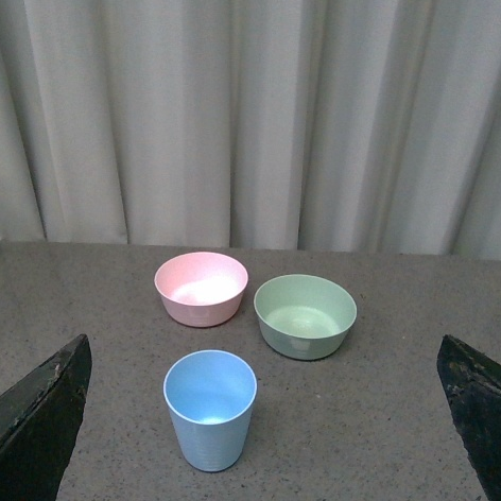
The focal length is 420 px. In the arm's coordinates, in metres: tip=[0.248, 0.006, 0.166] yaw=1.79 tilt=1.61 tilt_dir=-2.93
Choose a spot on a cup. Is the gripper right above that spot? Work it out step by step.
Cup: at (210, 384)
Spot straight below the gripper: below the picture
Offset right in the picture ~ -0.024 m
Offset up in the picture ~ 0.215 m
Picture right, in the arm's axes = (cos(yaw), sin(yaw)) = (cos(1.79), sin(1.79)) = (-0.217, 0.976)
Picture up, in the arm's axes = (-sin(yaw), cos(yaw)) = (-0.976, -0.217)
Move = offset right * picture right + offset up * picture up = -0.024 * (-0.217, 0.976) + 0.215 * (-0.976, -0.217) = (-0.205, -0.070) m
New position = tip + move = (0.248, 0.006) + (-0.205, -0.070) = (0.043, -0.064) m
Distance to move = sqrt((-0.205)**2 + (-0.070)**2) = 0.217 m
Lined up (within 0.02 m)? 0.217 >= 0.02, so no
